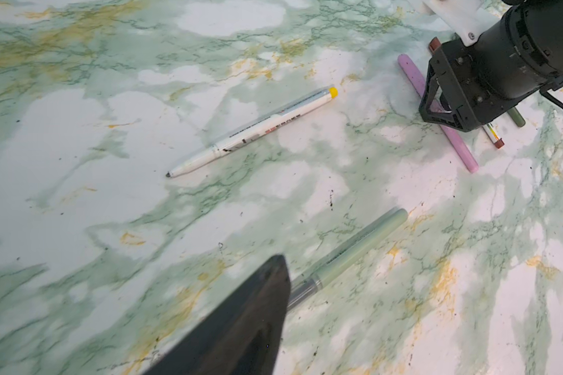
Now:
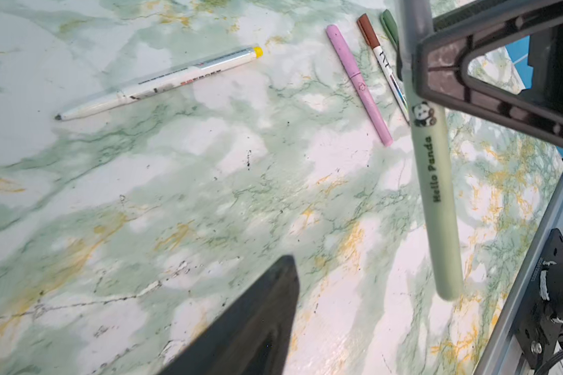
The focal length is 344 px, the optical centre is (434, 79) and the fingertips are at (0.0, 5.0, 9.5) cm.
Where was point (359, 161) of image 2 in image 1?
[444, 192]
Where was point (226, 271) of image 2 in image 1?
[316, 317]
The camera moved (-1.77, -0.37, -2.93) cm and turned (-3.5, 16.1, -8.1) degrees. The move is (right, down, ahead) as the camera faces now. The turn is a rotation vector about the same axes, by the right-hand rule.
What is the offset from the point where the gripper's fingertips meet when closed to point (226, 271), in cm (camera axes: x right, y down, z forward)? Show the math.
In image 1: (316, 317)
Lens distortion: small
With the camera's turn undone = (316, 317) rotated by (3.5, -16.1, 8.1) degrees = (164, 295)
Disparity in x = 164 - 226 = -62 px
Pixels from centre = 164 - 434 = -270 px
Depth = (focal length * move right - pixels from centre * move ahead) / disparity = (344 * (-1.77) - (-270) * (-2.93)) / (-62) = (-608.88 - 791.1) / (-62) = -1399.98 / (-62) = 22.6 cm
Right of the camera ~ -13.8 cm
Down from the camera ~ 11.9 cm
Offset = (right, down, depth) - fingertips = (-13.8, 11.9, 22.6) - (0.0, 5.0, 9.5) = (-13.8, 6.9, 13.1) cm
Between the fingers? no
